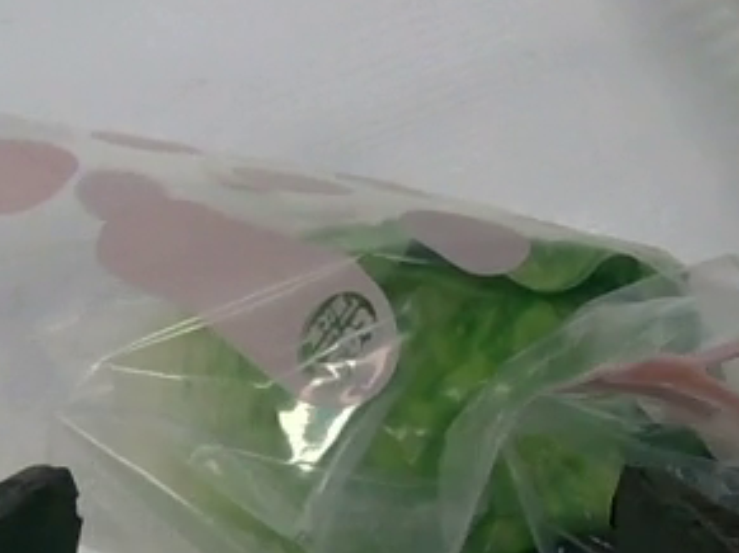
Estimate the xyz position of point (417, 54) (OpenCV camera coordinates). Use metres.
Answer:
(0.018, -0.084, 0.388)

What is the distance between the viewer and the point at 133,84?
36.9 cm

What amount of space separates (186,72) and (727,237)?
21.4cm

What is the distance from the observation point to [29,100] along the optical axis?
1.185ft

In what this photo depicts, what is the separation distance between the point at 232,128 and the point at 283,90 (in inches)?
0.96

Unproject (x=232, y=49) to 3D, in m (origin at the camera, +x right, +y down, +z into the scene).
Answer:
(-0.051, -0.083, 0.378)

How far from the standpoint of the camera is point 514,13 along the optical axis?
0.40 metres

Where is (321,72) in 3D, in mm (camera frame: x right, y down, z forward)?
(-18, -75, 381)

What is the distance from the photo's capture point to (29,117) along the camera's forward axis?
359 millimetres

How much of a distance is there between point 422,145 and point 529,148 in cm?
4.1

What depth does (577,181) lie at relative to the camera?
1.259 ft

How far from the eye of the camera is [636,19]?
0.41m

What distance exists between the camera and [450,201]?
0.37 metres

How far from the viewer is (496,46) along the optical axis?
39.4 cm

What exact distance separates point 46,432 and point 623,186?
229 mm

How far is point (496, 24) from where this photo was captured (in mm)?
397

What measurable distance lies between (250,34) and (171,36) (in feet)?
0.10
